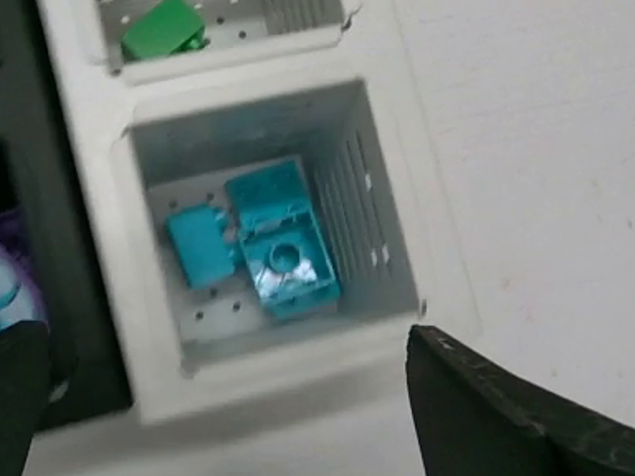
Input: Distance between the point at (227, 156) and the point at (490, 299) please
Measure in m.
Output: 0.162
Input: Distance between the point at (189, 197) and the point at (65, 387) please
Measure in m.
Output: 0.133
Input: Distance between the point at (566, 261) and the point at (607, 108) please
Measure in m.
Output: 0.088
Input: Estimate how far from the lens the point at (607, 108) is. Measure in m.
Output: 0.371
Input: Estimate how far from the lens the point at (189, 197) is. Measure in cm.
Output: 29.3
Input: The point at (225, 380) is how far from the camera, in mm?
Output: 185
